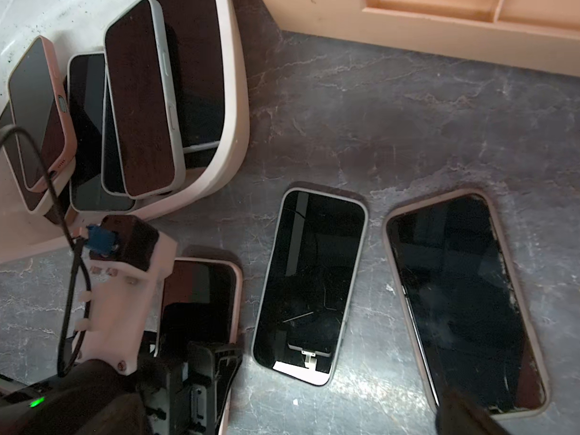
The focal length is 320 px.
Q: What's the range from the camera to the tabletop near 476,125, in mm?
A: 247 millimeters
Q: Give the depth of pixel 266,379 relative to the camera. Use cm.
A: 28.4 centimeters
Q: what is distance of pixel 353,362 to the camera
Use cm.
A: 26.2 centimeters
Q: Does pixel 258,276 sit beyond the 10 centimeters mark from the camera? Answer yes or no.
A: yes
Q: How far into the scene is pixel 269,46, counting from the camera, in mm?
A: 297 millimeters
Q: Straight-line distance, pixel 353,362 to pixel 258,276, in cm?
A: 10.6 centimeters
